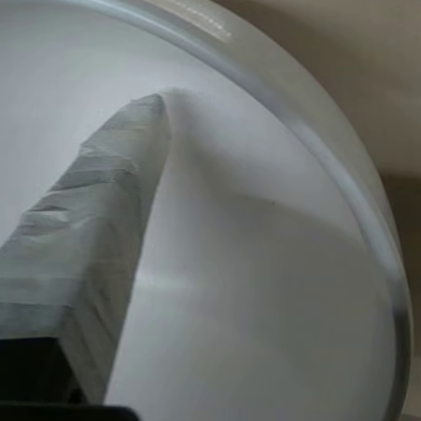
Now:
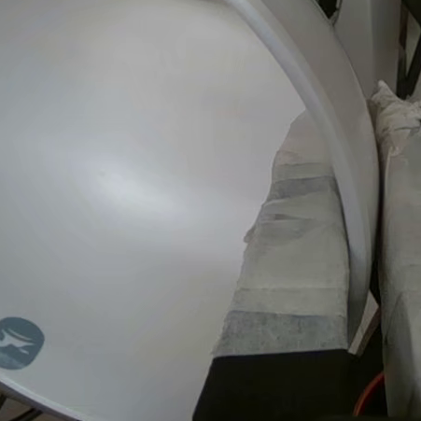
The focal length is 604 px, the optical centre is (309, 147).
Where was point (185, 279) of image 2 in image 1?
out of view
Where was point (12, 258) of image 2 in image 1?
out of view
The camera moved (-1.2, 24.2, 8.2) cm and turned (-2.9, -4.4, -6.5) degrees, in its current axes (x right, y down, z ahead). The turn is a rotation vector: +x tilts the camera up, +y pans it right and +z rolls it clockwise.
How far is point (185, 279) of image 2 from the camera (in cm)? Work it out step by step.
Match in image 1: out of view, so can't triangulate
Depth ~ 19.2 cm
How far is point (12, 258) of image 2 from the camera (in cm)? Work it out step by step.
Match in image 1: out of view, so can't triangulate
Depth ~ 18.3 cm
